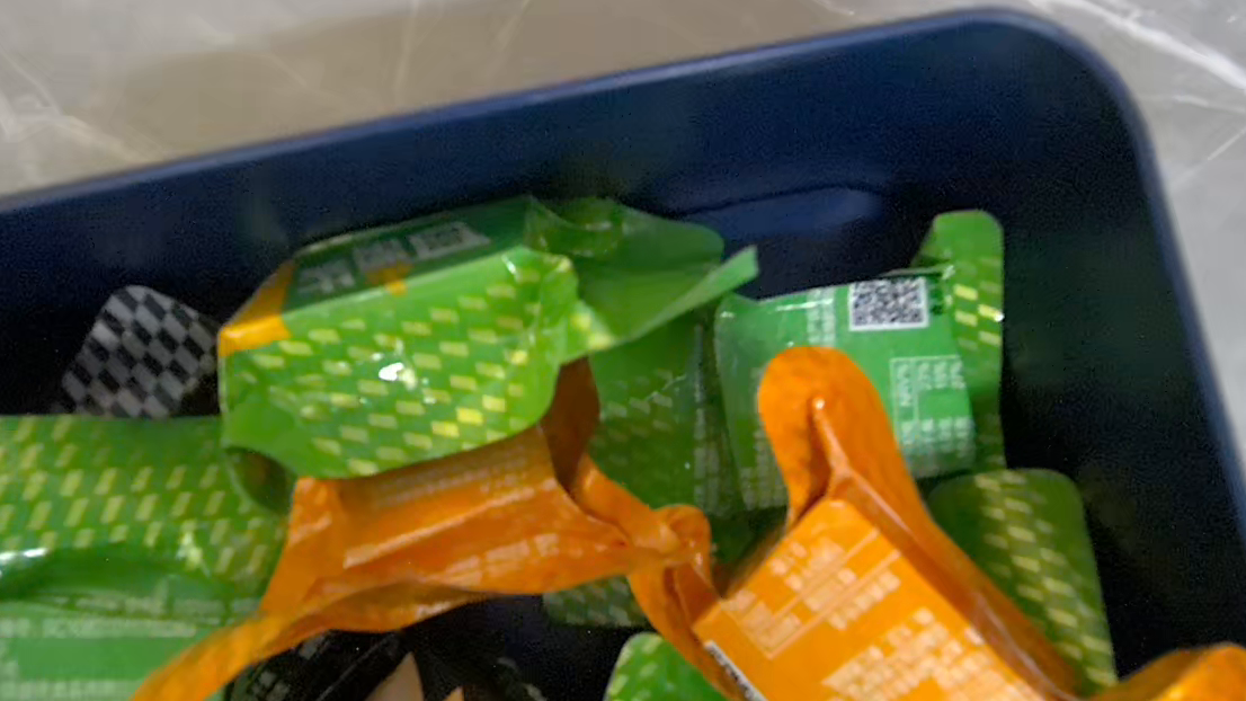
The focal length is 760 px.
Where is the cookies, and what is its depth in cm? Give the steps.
Pixel: (427, 349)
Endpoints: (459, 210), (509, 438)
Span in the image = √((509 - 459)² + (438 - 210)²) = 233 px
Physical span ≈ 3.3 cm
Depth = focal length · physical span / span in the image = 760 · 3.3 / 233 = 10.8 cm
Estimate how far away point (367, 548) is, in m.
0.106
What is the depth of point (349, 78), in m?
0.155
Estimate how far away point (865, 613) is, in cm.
9.9
